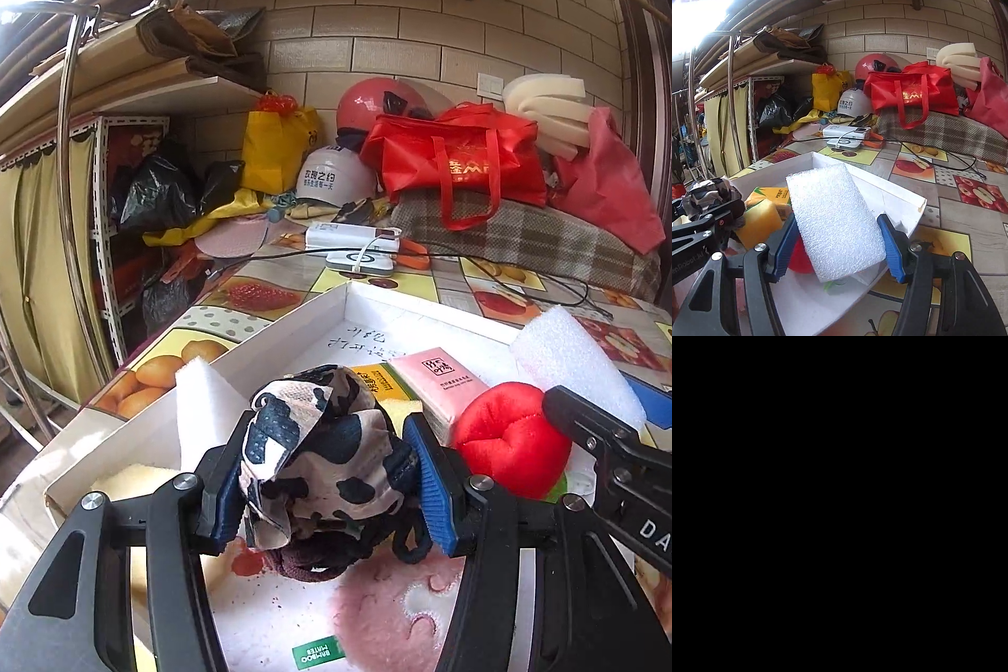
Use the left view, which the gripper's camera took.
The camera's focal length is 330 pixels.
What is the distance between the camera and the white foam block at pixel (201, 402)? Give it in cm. 14 cm
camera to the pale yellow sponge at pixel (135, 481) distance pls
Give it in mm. 121 mm
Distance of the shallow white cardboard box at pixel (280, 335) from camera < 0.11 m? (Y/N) N
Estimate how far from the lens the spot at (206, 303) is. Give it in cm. 33 cm
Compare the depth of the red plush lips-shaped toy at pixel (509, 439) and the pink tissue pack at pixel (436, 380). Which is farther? The pink tissue pack
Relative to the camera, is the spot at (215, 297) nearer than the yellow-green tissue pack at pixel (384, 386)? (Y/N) N
